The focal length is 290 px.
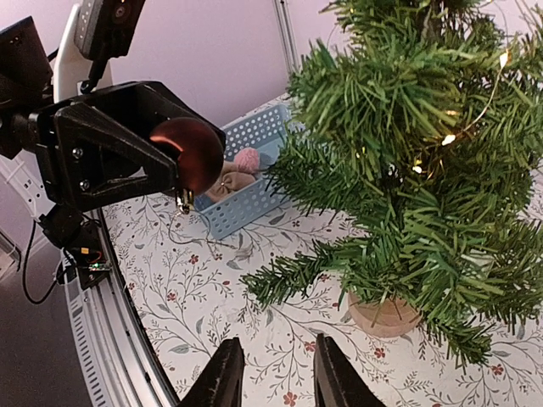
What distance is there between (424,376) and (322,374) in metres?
0.295

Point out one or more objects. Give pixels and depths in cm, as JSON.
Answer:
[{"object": "red bauble", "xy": [191, 153], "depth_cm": 14.3}]

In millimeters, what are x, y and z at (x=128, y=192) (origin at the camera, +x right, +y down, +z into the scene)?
(-80, -6, 147)

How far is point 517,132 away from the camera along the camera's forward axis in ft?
0.376

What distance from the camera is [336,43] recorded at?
27.36 inches

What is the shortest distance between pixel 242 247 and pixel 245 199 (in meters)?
0.080

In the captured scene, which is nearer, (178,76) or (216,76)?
(178,76)

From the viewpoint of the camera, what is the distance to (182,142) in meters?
0.142

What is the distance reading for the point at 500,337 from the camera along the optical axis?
26.7 cm

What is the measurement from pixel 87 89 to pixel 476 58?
0.764 feet

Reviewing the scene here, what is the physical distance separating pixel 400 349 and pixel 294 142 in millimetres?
281

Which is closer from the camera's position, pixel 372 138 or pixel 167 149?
pixel 372 138

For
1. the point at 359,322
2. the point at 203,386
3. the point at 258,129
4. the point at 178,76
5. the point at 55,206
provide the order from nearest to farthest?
1. the point at 203,386
2. the point at 359,322
3. the point at 55,206
4. the point at 258,129
5. the point at 178,76

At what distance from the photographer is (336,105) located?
99 millimetres

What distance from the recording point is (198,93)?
0.753 metres

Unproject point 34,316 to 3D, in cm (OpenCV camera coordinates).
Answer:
(-51.4, 24.7, 44.0)

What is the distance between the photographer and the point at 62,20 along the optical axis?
436 millimetres

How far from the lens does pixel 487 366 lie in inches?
9.78
